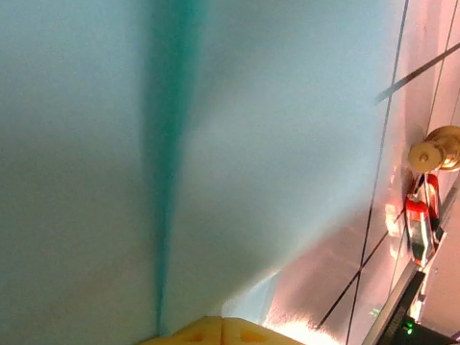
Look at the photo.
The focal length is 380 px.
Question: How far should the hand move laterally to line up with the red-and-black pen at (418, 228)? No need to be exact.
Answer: 15 centimeters to the right

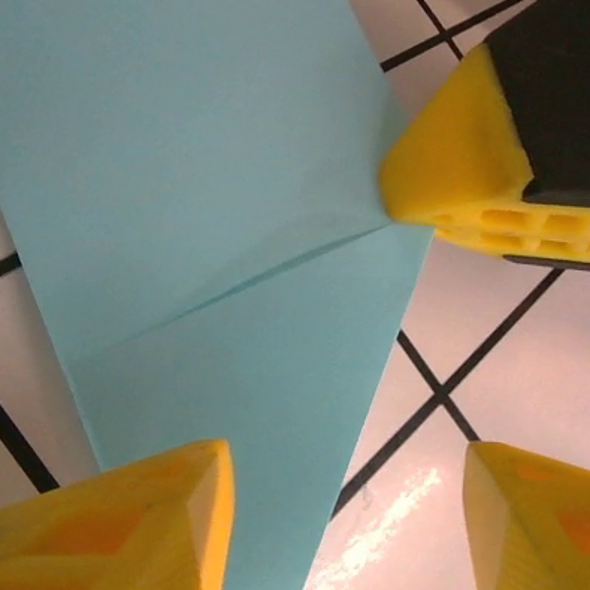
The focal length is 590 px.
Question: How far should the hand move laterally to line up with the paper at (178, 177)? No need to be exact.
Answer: 5 centimeters to the left

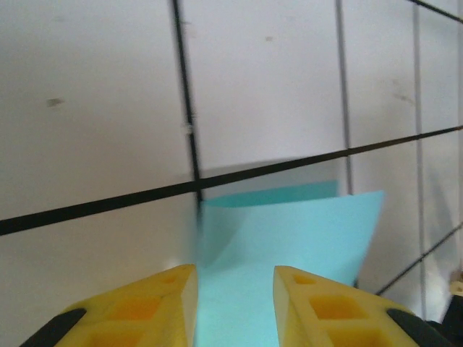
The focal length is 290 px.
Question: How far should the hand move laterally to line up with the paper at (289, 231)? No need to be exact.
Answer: 3 centimeters to the right

